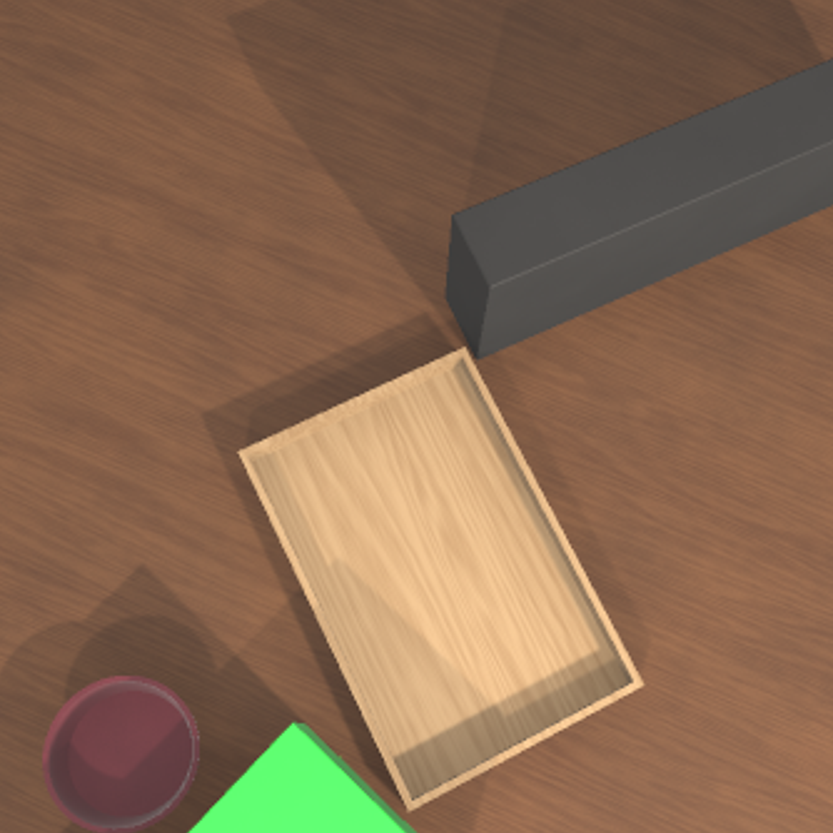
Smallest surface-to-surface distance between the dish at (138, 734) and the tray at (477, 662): 67 mm
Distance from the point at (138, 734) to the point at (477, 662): 158 mm
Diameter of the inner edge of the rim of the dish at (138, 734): 63 mm
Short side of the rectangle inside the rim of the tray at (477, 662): 114 mm
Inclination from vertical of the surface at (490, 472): 90 degrees
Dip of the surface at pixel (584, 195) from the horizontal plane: 0 degrees
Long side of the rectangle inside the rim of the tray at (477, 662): 177 mm
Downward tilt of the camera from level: 74 degrees
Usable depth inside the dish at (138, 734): 17 mm
